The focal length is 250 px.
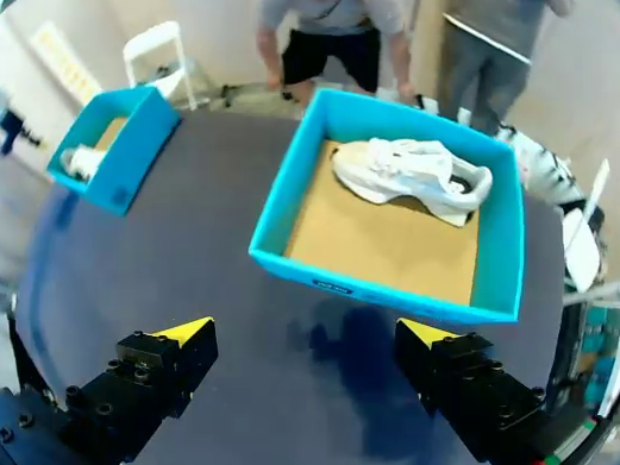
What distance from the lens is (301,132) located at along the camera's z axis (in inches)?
13.69

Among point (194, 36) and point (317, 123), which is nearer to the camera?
point (317, 123)

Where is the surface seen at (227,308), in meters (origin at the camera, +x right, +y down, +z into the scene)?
(-0.143, 0.134, 0.409)

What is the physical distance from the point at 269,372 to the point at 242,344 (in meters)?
0.068

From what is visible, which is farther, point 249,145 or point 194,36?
point 194,36

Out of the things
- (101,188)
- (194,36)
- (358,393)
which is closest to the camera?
(358,393)

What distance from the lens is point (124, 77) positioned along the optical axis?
156.3 centimetres

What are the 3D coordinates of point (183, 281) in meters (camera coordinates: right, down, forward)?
(-0.240, 0.093, 0.429)

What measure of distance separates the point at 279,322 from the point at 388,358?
0.194 m

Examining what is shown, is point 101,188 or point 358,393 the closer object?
point 358,393

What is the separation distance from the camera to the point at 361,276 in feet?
1.345

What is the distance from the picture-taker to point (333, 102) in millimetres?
399

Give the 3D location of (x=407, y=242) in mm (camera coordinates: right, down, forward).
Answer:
(174, 17, 423)

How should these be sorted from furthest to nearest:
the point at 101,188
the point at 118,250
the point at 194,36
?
the point at 194,36, the point at 118,250, the point at 101,188

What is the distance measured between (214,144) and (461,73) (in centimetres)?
107.1

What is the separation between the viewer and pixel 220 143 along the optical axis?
53.1cm

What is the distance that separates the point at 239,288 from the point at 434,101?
1750 millimetres

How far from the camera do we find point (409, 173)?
0.355m

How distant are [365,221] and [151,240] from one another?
44.2 centimetres

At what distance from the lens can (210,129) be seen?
1.808ft

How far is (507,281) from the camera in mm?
284

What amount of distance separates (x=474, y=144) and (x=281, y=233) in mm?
375

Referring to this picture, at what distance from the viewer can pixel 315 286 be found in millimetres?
393
